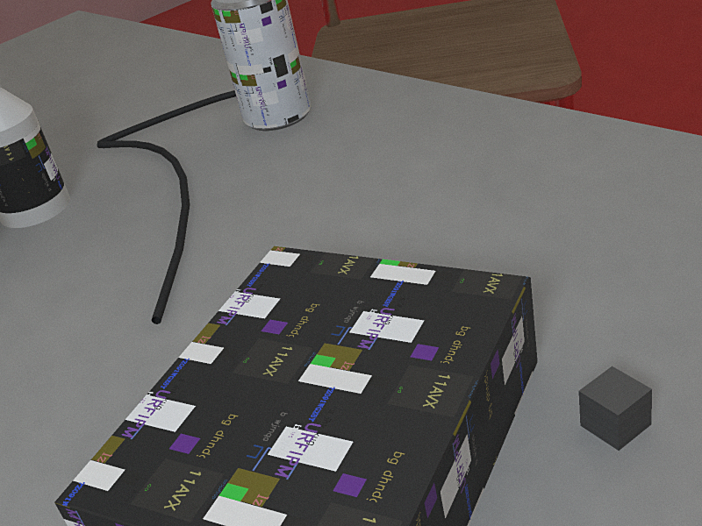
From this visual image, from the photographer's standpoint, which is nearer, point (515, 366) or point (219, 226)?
point (515, 366)

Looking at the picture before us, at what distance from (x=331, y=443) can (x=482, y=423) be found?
2.97 inches

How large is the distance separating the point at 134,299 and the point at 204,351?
7.23 inches

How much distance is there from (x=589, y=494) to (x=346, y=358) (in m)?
0.133

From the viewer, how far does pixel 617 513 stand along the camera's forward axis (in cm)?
41.1

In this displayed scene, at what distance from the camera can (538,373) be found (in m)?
0.495

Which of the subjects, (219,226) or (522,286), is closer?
(522,286)

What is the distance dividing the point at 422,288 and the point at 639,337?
5.20 inches

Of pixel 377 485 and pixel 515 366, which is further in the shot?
pixel 515 366

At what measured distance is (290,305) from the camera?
1.591 feet

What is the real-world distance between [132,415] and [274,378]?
72mm

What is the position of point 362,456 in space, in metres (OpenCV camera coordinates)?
(0.005, 0.084, 0.385)

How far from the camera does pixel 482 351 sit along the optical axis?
1.399 feet

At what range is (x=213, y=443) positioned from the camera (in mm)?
408

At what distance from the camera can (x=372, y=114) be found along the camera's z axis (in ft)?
2.651

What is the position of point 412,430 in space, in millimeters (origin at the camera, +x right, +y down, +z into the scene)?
(27, 74, 392)

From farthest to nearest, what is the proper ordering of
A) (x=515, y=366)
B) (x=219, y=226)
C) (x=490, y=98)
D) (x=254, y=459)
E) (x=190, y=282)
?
(x=490, y=98)
(x=219, y=226)
(x=190, y=282)
(x=515, y=366)
(x=254, y=459)

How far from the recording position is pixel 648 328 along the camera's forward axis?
0.509 m

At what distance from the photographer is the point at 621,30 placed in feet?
8.392

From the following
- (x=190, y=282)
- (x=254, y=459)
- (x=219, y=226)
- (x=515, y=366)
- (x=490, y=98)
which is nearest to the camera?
(x=254, y=459)

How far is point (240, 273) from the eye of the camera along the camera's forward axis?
2.078ft

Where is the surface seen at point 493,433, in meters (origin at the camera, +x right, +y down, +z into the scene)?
(0.071, 0.085, 0.439)

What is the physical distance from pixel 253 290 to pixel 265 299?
1.3cm
